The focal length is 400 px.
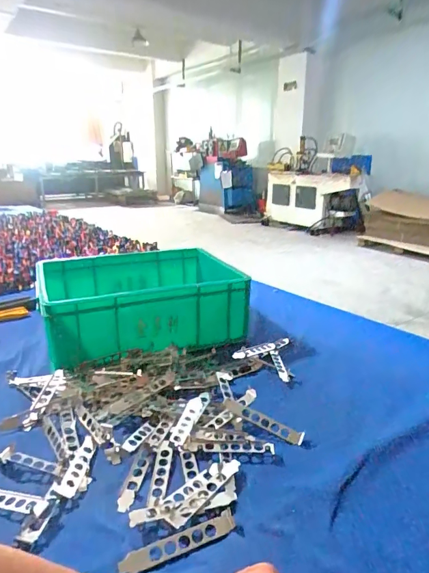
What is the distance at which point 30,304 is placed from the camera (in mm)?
1016

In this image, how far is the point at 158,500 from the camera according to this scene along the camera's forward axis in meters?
0.462

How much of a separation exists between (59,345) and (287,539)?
51.6cm

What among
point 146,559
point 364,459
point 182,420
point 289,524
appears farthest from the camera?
point 182,420

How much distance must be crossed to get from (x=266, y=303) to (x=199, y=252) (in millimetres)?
219

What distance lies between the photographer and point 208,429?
0.577m

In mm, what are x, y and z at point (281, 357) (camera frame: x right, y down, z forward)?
(131, 140, 792)

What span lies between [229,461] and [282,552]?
0.132 m

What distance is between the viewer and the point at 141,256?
999mm

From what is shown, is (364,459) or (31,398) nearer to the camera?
(364,459)

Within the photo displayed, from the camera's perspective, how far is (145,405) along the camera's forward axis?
615 mm

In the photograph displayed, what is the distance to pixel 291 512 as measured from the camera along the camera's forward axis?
0.449 m

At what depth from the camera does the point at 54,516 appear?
44.8 centimetres

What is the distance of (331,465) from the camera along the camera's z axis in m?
0.511

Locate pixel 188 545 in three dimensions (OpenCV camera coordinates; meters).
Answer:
(-0.026, 0.265, 0.412)

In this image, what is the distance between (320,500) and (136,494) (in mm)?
215

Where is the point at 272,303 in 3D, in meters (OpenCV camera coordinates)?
(0.152, 0.044, 1.057)

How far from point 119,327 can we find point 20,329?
32.1 centimetres

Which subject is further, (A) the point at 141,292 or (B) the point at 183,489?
(A) the point at 141,292

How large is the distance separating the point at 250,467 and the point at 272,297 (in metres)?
0.622

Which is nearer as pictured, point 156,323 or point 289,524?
point 289,524

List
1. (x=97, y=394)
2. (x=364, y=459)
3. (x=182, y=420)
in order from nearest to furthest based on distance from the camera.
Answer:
(x=364, y=459) → (x=182, y=420) → (x=97, y=394)

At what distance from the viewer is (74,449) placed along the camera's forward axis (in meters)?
0.536
